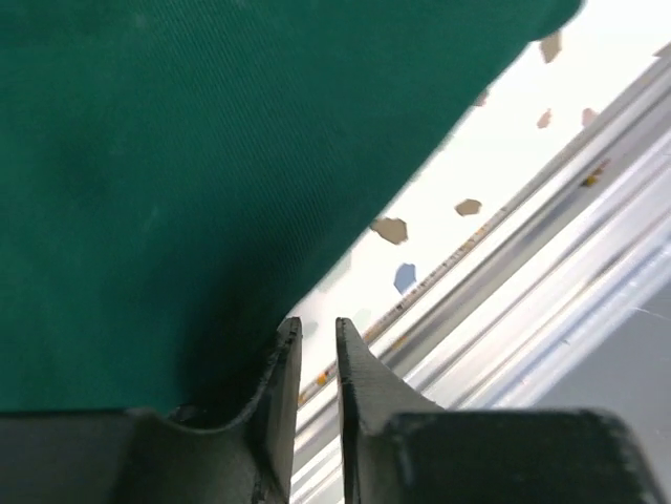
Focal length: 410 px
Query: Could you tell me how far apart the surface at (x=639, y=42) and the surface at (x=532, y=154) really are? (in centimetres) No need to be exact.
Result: 7
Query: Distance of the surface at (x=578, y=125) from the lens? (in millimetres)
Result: 188
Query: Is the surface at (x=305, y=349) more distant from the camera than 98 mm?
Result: yes
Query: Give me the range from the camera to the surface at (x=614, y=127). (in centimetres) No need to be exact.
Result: 21
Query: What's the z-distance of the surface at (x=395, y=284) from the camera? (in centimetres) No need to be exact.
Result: 19
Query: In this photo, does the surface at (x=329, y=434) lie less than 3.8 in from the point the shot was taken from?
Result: no
